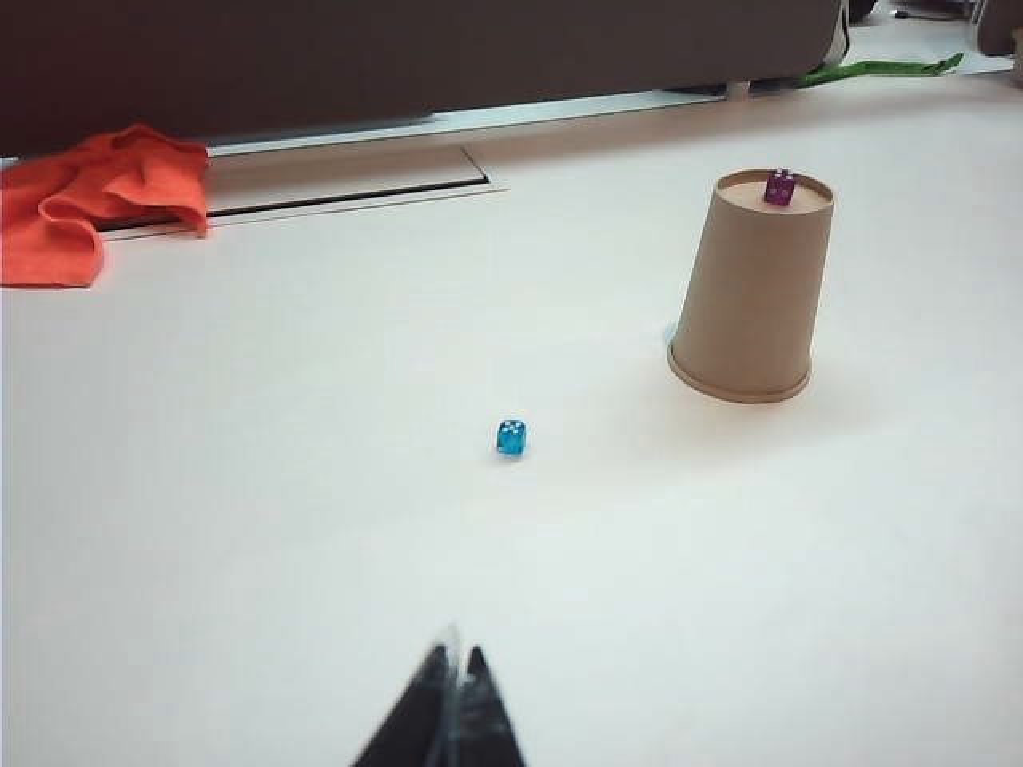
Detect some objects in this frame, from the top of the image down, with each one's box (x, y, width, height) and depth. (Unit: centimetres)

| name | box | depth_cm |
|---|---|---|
| green strap | [796, 53, 168, 35] | 86.1 |
| red cloth | [0, 125, 208, 161] | 49.7 |
| brown paper cup | [668, 169, 165, 234] | 34.7 |
| purple dice | [764, 169, 34, 37] | 32.3 |
| blue dice | [497, 420, 29, 35] | 32.1 |

